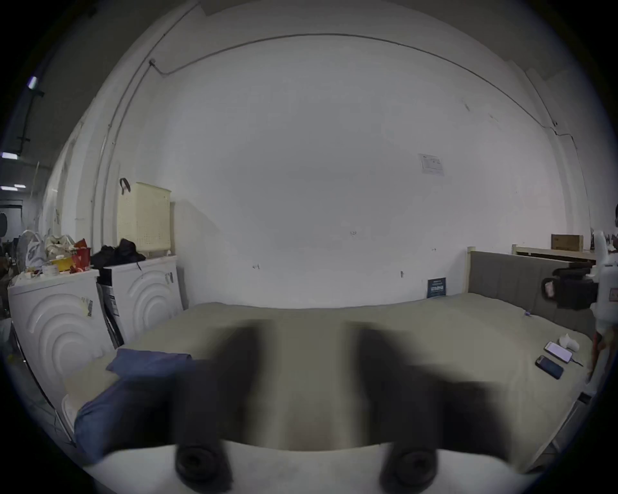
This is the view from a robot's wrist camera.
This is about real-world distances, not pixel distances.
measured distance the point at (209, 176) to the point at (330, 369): 138.1 centimetres
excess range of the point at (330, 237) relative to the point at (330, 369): 61.9 centimetres
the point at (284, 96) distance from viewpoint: 108.6 centimetres
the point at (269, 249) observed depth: 116.0 centimetres
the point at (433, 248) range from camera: 111.8 centimetres
